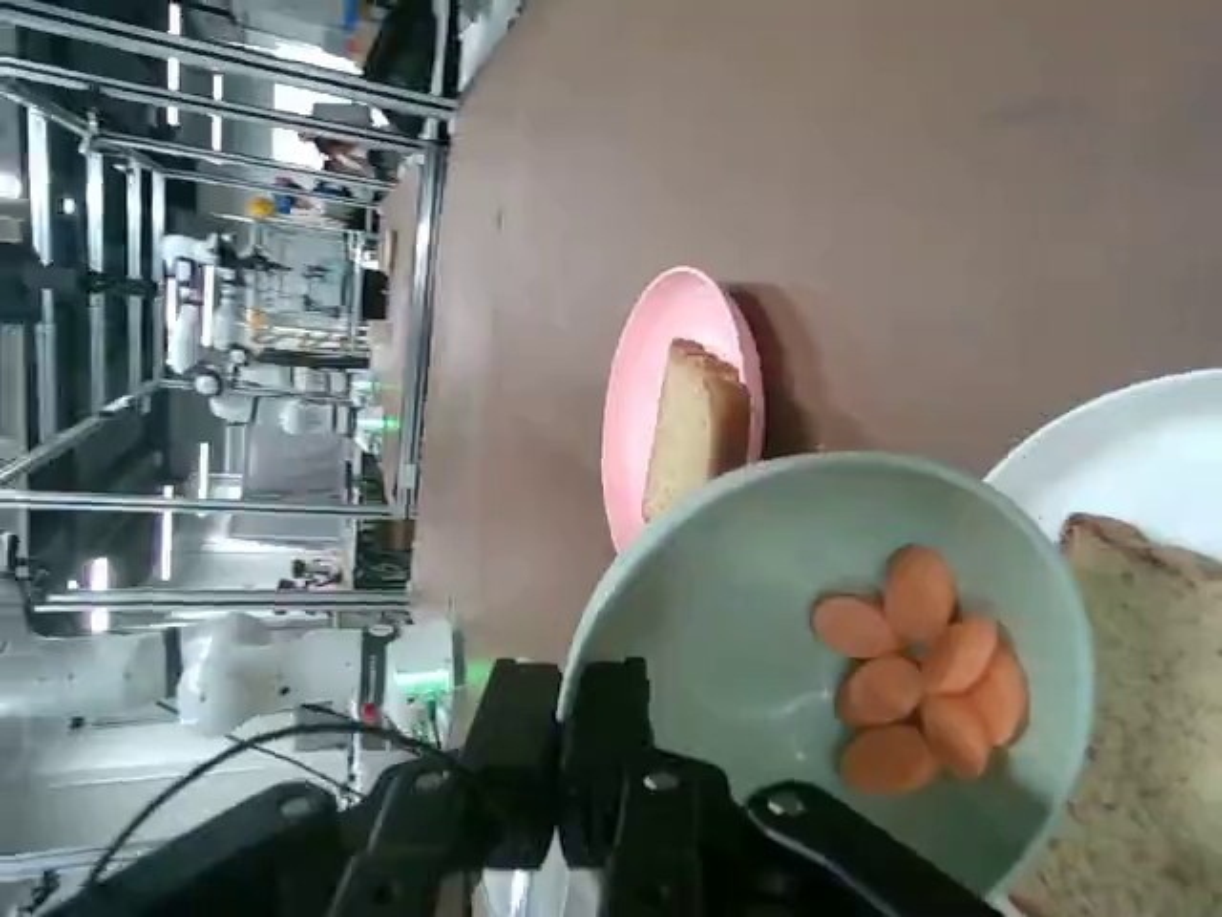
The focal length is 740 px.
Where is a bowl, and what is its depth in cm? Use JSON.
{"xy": [711, 593], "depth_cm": 16.5}
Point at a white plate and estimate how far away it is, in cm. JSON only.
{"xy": [1135, 457], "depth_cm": 20.4}
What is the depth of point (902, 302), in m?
0.306
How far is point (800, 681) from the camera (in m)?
0.179
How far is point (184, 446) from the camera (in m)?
4.711
